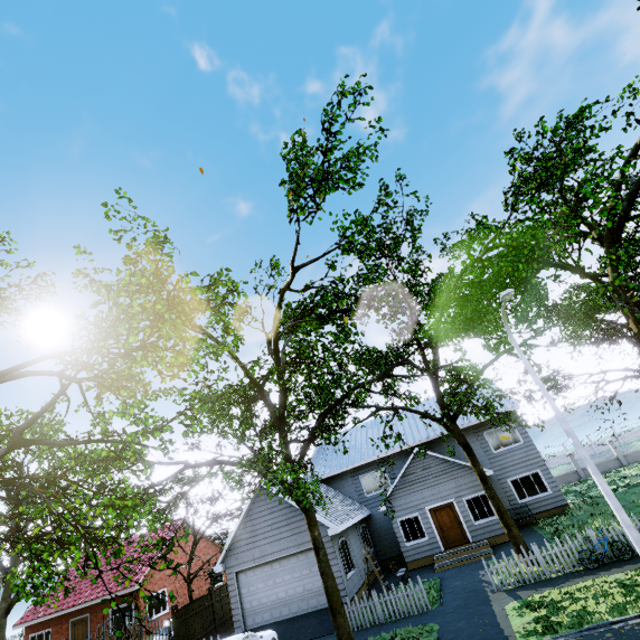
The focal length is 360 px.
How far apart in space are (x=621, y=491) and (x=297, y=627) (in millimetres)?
20325

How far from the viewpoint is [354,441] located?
95.1 ft

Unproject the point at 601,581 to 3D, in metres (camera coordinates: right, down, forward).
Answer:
(8.97, 8.34, 11.71)

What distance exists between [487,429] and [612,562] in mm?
11543

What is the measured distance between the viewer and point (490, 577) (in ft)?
45.3

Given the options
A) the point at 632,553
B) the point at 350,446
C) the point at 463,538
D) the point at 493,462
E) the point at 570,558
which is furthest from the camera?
the point at 350,446

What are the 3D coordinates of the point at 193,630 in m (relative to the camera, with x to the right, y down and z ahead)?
(-6.20, 15.11, 17.42)

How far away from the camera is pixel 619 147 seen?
6876mm

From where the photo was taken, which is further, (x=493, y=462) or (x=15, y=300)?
(x=493, y=462)

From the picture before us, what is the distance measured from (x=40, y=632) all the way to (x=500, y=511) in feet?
103

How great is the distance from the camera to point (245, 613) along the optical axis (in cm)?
1774

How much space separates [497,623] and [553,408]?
6.84 m

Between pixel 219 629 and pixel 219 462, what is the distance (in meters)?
11.9

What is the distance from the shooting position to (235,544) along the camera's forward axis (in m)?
18.9

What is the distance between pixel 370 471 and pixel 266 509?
9166mm

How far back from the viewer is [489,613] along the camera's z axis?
12064 mm

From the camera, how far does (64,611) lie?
23880 millimetres

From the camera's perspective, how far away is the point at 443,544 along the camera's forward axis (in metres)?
20.3

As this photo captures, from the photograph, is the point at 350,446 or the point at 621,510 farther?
the point at 350,446

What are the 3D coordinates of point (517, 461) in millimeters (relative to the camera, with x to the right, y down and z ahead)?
(12508, 8994, 23111)

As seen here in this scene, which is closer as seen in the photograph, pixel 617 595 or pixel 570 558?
pixel 617 595

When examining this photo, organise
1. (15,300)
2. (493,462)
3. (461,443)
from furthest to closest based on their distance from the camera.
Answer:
(493,462) > (461,443) > (15,300)

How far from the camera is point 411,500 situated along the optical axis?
21.5 metres
